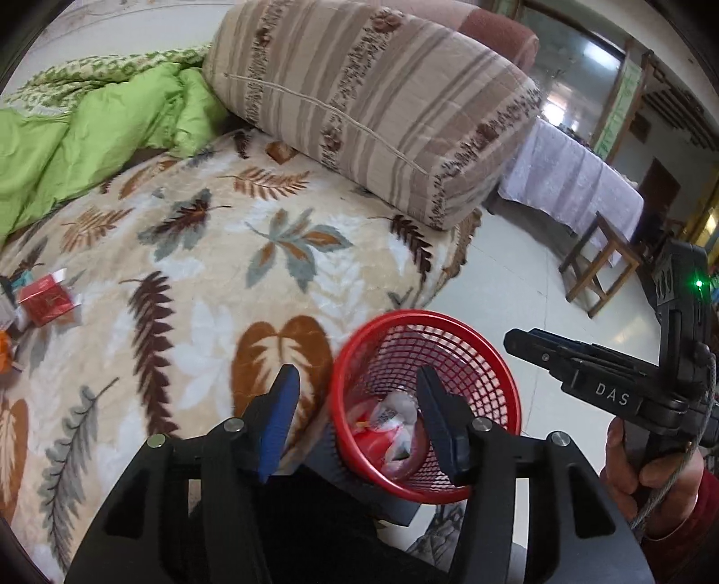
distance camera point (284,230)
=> 362 mm or so.
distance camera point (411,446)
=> 345 mm or so.
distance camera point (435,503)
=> 170 mm or so.
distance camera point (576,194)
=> 1220 mm or so.
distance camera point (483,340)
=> 299 mm or so.
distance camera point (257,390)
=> 220 mm or so.
